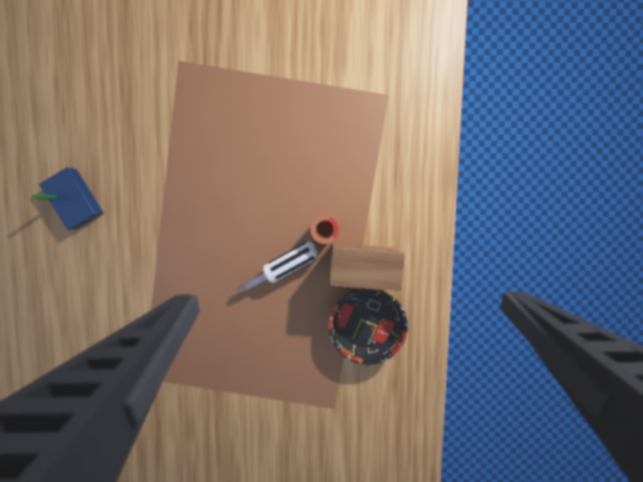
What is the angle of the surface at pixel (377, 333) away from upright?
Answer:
~90°.
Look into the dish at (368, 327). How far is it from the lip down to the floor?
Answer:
~0.022 m.
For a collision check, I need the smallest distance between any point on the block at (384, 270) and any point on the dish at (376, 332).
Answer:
~0.006 m.
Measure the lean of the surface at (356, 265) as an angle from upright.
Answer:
~90°.
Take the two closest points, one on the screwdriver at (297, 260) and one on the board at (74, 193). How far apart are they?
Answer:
~0.188 m.
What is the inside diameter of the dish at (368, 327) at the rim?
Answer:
~0.088 m.
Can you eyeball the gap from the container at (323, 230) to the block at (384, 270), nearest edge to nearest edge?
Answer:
~0.005 m.
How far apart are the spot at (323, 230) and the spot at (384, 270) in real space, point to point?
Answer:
~0.090 m.
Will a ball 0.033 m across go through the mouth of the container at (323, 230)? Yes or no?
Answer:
No.
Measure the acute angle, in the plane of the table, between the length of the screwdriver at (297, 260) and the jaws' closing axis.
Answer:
~29°.
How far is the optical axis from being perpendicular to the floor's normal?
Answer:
~85°.
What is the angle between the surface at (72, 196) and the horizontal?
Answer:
~0°.
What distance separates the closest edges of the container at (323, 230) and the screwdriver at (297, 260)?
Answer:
~0.007 m.
